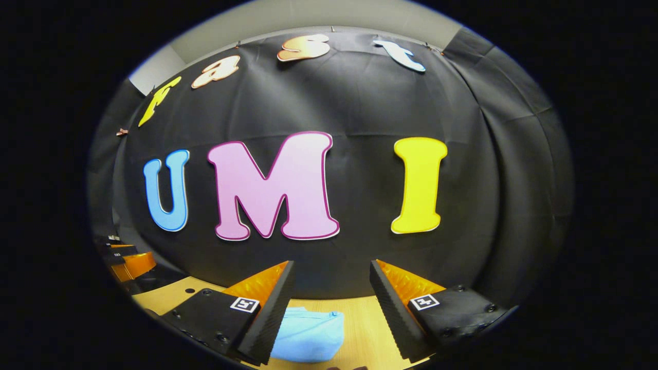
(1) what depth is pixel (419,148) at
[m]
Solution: 0.369 m
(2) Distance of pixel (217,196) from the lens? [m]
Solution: 0.390 m
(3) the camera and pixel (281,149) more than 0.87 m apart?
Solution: no
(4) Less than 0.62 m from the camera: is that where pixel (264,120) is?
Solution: yes
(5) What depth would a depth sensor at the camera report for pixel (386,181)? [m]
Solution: 0.396 m
